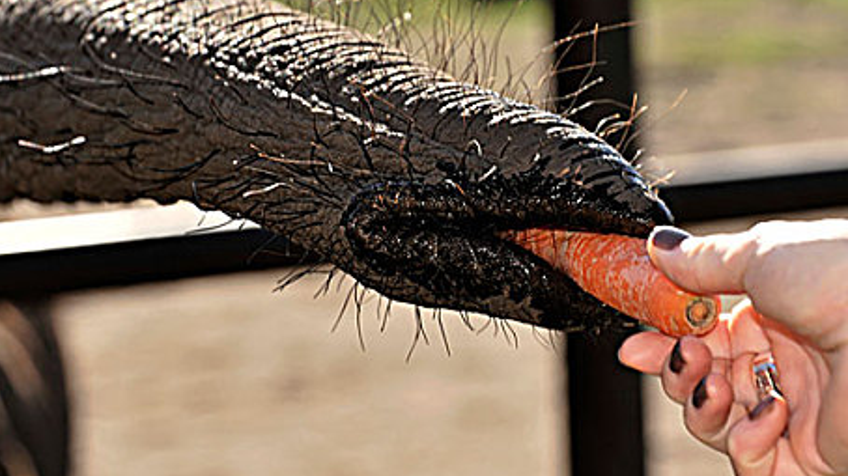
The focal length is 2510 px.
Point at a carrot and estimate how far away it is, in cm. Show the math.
Location: (622, 279)
Edges: (507, 232), (714, 325)
Span in pixels = √((714 - 507)² + (325 - 232)²) = 227 px
Real span ≈ 7.5 cm
Distance from the camera = focal length · real span / span in pixels = 2510 · 7.5 / 227 = 82.9 cm
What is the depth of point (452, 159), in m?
0.81
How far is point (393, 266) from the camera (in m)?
0.82
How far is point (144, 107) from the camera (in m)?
0.88
